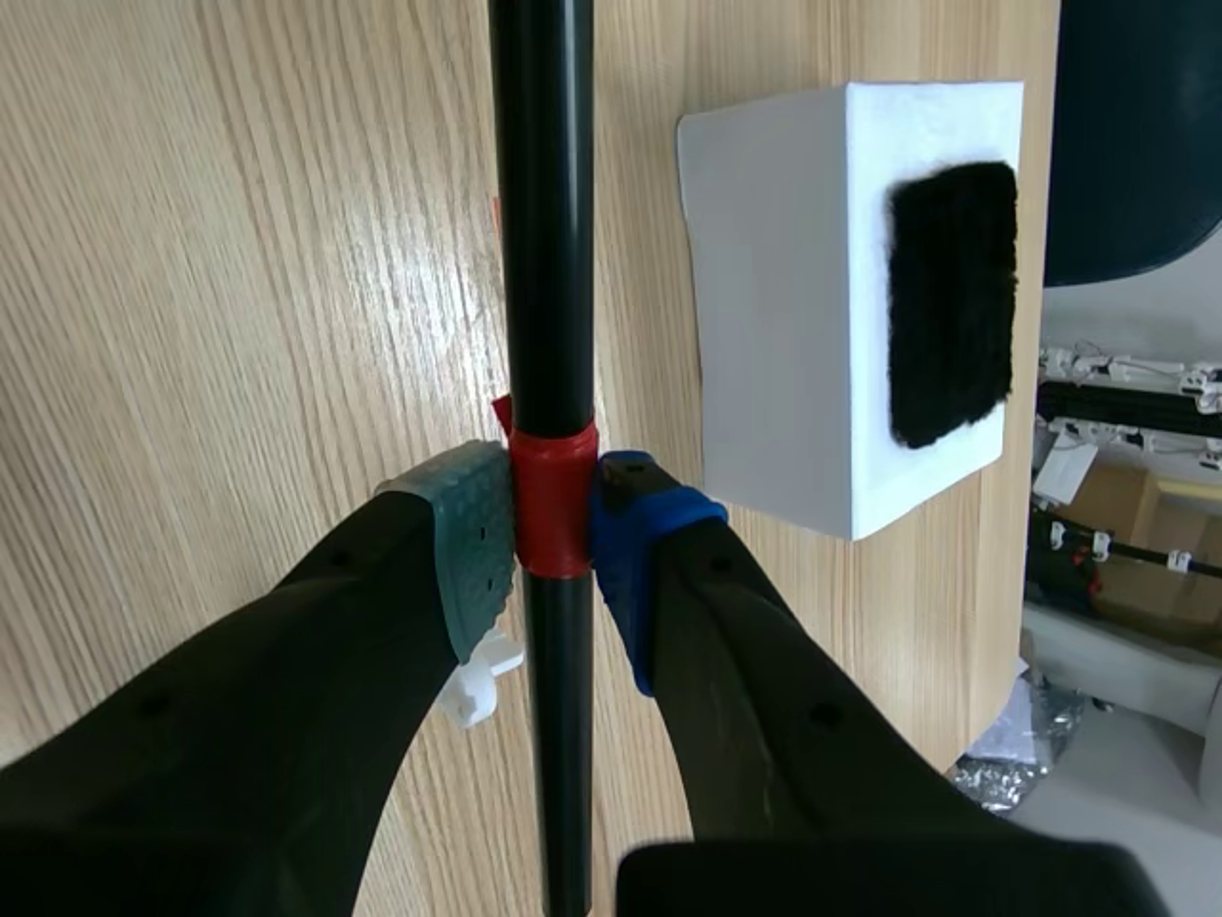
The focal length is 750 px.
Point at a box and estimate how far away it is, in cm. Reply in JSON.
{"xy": [787, 176], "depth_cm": 24.9}
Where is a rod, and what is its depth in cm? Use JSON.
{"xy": [541, 37], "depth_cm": 8.1}
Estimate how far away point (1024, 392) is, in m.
0.513
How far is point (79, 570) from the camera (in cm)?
19.3
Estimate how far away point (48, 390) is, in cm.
18.1
